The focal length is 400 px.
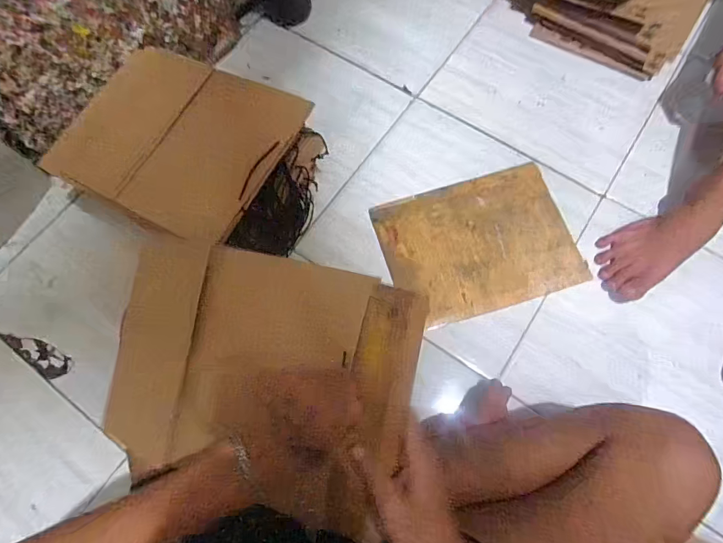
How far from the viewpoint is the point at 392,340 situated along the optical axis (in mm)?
370

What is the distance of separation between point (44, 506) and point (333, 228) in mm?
603

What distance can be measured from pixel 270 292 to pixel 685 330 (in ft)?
2.133

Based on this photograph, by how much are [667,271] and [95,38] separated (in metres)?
0.983

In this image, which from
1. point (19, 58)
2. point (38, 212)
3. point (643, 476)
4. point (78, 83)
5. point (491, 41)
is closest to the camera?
point (643, 476)

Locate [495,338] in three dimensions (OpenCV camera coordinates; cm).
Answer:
(21.4, 10.7, 63.4)

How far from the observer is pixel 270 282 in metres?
0.420

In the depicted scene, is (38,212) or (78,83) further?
(38,212)

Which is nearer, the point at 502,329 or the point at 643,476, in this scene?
the point at 643,476

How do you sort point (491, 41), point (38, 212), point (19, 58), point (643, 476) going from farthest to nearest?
1. point (491, 41)
2. point (38, 212)
3. point (19, 58)
4. point (643, 476)

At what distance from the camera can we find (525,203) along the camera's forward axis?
0.713m

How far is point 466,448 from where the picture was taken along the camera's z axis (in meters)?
0.463

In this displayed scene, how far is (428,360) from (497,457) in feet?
0.683

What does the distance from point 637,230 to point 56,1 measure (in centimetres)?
94.8

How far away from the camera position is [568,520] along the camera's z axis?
0.408 m

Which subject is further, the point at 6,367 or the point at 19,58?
the point at 6,367

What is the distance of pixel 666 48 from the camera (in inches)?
31.83

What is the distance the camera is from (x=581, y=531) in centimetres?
40.0

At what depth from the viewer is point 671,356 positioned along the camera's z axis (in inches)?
24.62

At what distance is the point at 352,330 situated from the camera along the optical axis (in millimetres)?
379

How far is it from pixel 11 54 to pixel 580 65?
99.5 centimetres

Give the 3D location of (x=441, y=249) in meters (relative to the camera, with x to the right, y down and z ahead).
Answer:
(0.137, -0.038, 0.682)

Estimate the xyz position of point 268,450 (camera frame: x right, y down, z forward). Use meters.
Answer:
(-0.090, 0.174, 0.387)
